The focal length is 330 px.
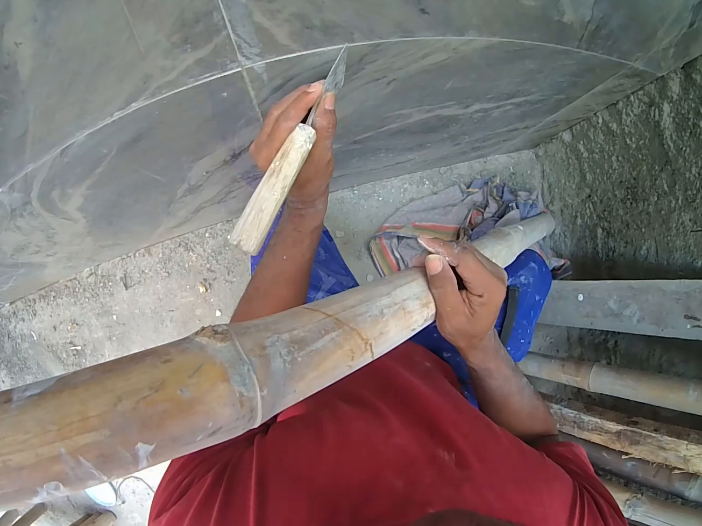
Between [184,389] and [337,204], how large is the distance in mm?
784

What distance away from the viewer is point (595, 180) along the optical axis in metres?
0.67

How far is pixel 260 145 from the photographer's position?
289mm

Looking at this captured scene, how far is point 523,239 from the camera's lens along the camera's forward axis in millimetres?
564

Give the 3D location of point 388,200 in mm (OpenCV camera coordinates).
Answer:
(105, -171, 894)

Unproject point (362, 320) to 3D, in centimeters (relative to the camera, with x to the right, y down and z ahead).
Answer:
(0.8, 4.0, 22.8)

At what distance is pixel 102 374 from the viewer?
115 millimetres

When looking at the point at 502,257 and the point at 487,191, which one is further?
the point at 487,191

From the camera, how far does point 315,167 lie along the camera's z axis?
30.5 centimetres

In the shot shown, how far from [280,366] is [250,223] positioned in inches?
4.93

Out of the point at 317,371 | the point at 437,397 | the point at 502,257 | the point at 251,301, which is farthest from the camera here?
the point at 502,257

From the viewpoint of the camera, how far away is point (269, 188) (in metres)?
0.26

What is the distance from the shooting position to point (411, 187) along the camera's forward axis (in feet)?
2.95

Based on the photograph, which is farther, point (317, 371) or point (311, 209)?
point (311, 209)

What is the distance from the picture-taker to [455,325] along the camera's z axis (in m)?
0.29

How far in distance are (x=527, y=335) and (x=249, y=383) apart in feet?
1.99

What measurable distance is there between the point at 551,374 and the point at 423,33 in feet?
2.23

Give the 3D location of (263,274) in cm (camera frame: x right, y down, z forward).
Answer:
(-10.0, 1.3, 36.8)

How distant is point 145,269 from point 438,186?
0.89 m

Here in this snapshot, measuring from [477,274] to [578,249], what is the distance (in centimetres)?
79.7

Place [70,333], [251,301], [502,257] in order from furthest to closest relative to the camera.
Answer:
[70,333] → [502,257] → [251,301]

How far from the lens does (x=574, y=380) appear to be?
538 mm

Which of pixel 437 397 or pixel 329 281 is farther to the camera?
pixel 329 281
